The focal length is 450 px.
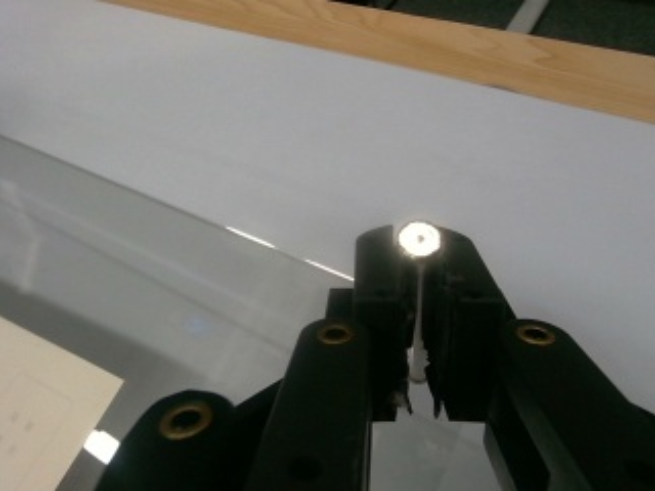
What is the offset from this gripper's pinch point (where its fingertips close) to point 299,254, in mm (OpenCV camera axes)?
(-30, -3, 80)

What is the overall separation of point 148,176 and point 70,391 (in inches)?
4.27

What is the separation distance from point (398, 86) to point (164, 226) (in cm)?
14.3

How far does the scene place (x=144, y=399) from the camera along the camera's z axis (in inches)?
6.54

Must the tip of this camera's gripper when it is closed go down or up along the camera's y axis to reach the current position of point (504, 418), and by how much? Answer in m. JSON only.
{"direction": "down", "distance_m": 0.022}

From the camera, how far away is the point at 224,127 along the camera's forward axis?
0.248 m

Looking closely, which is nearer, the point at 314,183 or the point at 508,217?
the point at 508,217

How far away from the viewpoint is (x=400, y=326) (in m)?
0.080

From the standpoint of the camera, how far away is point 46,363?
18.2cm

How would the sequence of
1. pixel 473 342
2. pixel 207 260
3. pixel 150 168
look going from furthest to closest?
pixel 150 168 > pixel 207 260 > pixel 473 342

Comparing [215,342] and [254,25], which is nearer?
[215,342]

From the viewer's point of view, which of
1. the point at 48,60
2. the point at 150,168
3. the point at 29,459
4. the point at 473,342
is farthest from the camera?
the point at 48,60

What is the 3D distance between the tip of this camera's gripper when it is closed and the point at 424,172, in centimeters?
10.7

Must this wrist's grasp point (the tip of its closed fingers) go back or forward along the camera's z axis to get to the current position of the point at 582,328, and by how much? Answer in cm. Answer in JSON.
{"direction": "forward", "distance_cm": 4.2}

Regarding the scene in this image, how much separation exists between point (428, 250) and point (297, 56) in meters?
0.223

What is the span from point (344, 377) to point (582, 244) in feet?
0.489

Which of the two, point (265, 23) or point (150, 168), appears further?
point (265, 23)

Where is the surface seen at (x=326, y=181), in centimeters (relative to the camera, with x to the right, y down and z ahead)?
(0.0, -3.1, 21.3)

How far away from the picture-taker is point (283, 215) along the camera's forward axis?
0.673 feet

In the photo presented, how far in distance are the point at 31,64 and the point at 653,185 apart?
1.251ft

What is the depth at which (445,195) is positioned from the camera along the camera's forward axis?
19.7 cm

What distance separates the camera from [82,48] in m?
0.321

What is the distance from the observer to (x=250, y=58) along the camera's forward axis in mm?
284

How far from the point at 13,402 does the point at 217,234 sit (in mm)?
97

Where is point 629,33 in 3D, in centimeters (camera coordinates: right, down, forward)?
(90.0, -63.3, 124.4)

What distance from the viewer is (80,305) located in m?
0.195

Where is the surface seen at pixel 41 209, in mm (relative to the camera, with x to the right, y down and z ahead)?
(-141, -18, 233)
